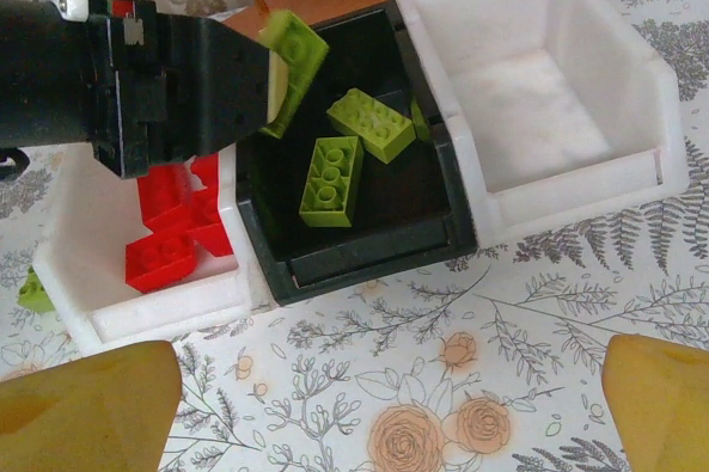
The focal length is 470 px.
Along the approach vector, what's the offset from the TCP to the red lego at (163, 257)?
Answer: Approx. 0.197 metres.
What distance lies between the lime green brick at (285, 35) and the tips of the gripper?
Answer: 0.216 metres away.
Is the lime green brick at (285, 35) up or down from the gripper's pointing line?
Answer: It's up in the gripper's frame.
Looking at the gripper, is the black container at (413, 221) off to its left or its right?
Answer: The black container at (413, 221)? right.
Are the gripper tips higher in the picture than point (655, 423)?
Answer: Yep.
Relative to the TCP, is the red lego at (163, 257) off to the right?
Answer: Nope.
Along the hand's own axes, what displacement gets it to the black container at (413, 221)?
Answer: The gripper should go 0.015 metres to the right, 0.058 metres down and 0.160 metres forward.
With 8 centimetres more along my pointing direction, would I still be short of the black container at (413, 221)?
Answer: Yep.
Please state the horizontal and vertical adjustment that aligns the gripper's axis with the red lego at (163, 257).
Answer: The sideways and vertical offset from the gripper's axis to the red lego at (163, 257) is 0.151 metres to the left and 0.107 metres down.
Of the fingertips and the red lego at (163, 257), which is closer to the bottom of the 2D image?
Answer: The fingertips are nearer the bottom of the 2D image than the red lego at (163, 257).
